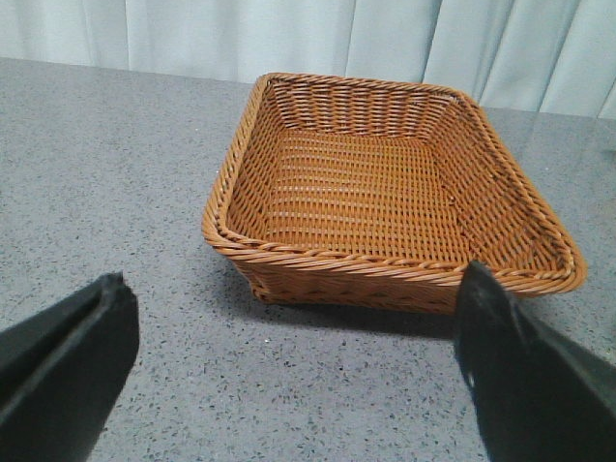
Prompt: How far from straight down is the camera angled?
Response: 54 deg

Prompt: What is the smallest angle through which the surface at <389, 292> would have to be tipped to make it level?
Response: 60 deg

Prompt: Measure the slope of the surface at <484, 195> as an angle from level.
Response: 65 deg

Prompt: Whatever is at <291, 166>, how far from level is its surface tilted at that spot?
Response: 2 deg

